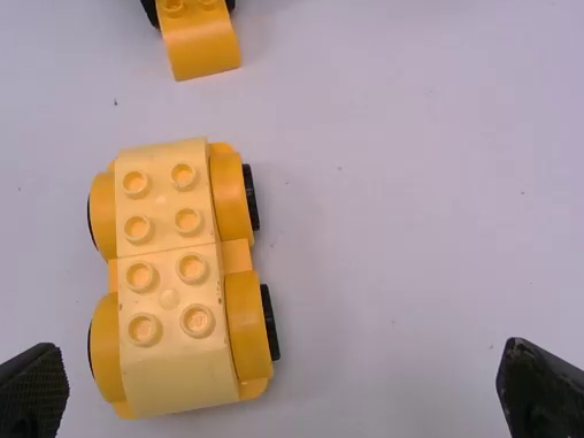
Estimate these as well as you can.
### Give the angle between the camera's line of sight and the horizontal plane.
around 70 degrees

